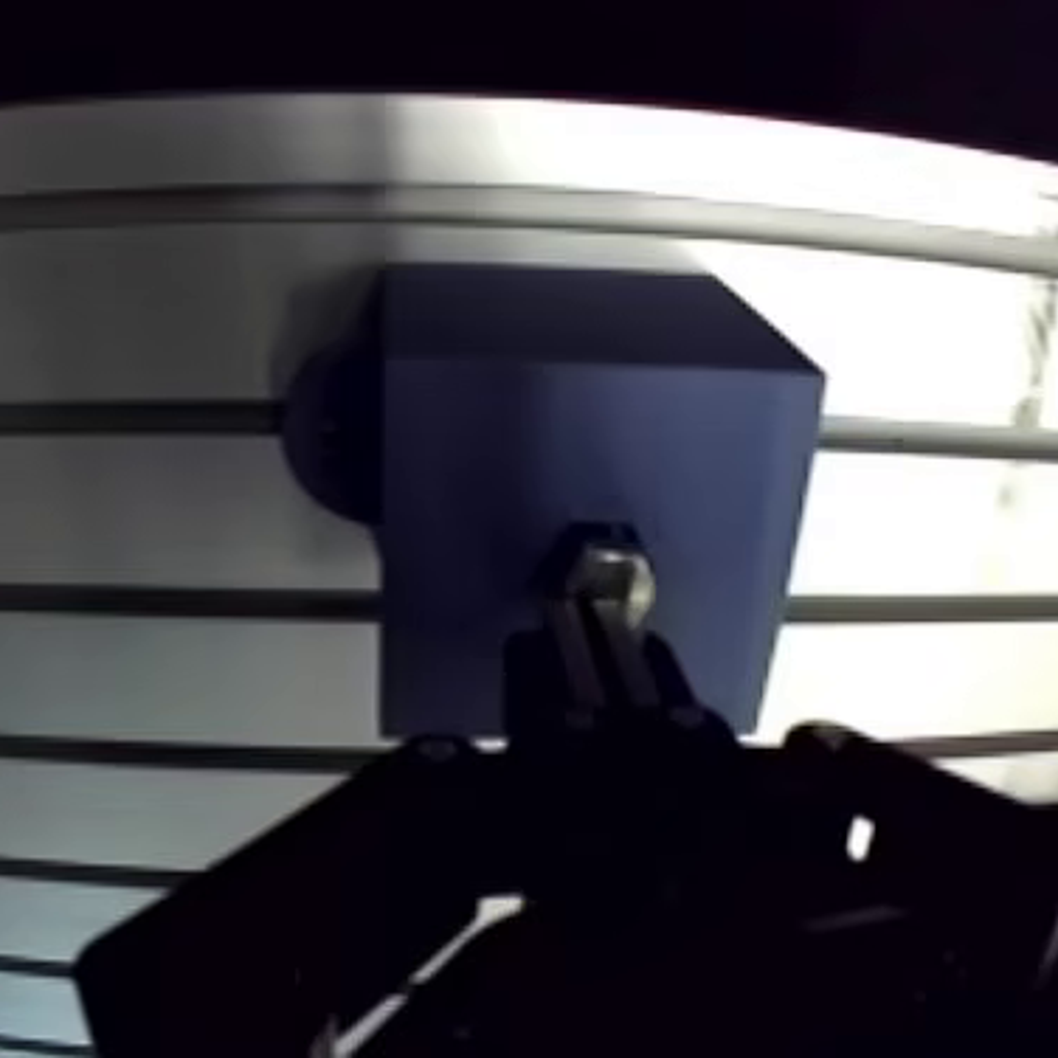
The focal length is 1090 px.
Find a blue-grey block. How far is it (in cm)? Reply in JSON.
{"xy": [603, 398], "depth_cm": 17.2}
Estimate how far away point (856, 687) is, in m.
0.283
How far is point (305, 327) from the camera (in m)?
0.239
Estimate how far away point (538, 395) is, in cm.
17.2
